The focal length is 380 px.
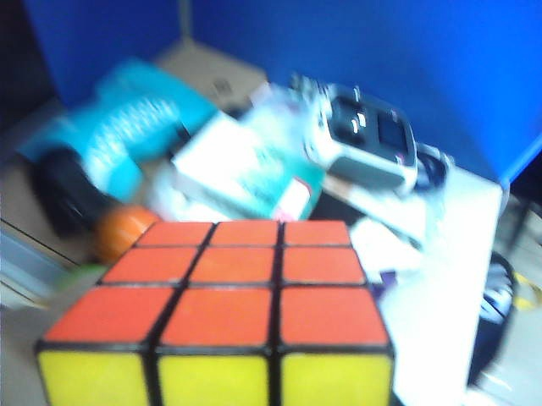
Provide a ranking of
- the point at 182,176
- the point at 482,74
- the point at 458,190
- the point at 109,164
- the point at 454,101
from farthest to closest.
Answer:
the point at 458,190 > the point at 454,101 > the point at 482,74 > the point at 109,164 > the point at 182,176

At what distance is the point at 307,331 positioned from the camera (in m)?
0.062

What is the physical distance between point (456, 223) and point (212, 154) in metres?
0.372

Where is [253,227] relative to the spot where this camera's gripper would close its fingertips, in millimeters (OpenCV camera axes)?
(2, -31, 11)

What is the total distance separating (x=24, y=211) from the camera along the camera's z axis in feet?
1.475

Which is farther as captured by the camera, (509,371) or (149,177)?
(509,371)

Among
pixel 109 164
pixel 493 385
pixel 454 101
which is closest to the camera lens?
pixel 109 164

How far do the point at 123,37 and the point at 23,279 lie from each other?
367mm

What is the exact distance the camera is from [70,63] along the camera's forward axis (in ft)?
1.647

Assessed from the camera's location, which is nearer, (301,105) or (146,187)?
(146,187)

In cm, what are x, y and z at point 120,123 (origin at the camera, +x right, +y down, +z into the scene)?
(-20.0, -10.3, 48.9)

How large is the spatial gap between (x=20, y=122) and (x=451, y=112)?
21.04 inches

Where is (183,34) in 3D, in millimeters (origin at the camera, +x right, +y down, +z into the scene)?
(-171, -306, 696)

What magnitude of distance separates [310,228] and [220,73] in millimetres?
620

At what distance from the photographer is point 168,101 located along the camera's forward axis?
0.552m

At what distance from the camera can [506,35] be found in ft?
1.521

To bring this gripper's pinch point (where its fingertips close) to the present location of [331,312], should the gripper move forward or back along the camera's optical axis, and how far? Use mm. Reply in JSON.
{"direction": "back", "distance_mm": 28}

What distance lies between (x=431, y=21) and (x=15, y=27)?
454 millimetres

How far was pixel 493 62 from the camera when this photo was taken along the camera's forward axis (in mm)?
492

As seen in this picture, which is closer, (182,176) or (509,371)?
(182,176)

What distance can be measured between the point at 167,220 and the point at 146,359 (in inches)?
14.58

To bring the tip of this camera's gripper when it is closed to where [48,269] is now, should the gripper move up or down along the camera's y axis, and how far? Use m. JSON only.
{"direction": "down", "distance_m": 0.033}

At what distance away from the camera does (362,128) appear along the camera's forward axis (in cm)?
51.9

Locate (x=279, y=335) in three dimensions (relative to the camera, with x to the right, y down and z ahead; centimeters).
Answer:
(0.0, 2.1, 6.1)

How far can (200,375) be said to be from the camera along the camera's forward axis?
0.061m

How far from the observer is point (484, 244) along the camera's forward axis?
55.0 centimetres

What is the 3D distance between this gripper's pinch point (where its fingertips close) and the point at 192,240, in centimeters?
3.2
